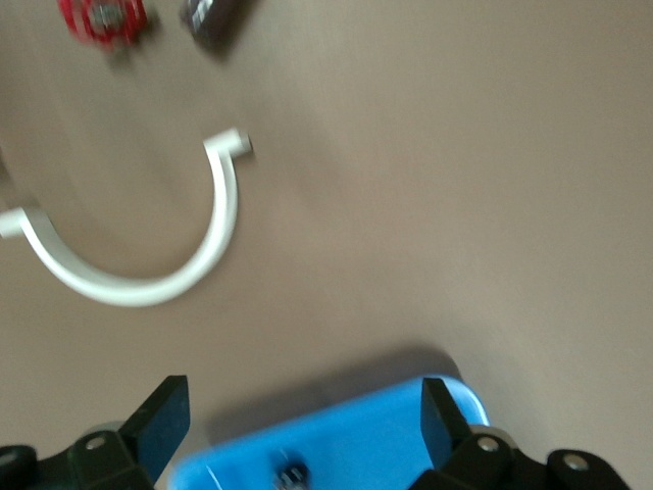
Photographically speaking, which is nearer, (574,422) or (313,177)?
(313,177)

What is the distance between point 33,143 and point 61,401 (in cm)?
22.0

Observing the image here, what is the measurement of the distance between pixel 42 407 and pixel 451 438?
38.2cm

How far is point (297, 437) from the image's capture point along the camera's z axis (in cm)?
30.0

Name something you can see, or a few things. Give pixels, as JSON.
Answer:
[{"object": "white half ring", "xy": [139, 293]}]

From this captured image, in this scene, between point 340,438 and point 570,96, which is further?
point 340,438

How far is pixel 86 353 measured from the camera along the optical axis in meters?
0.334

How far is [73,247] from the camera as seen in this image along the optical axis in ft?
1.038

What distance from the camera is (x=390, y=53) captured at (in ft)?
0.899

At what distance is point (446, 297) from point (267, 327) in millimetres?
143

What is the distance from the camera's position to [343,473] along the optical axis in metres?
0.337

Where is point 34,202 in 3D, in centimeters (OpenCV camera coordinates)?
(-23.5, -3.7, 31.1)

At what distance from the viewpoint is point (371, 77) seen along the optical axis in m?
0.278

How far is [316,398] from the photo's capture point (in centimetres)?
32.9

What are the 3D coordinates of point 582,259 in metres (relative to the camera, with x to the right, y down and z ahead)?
(0.189, 0.008, 0.294)

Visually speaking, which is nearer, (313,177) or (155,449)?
(155,449)

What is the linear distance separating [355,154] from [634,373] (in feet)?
0.909

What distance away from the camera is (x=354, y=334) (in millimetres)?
316
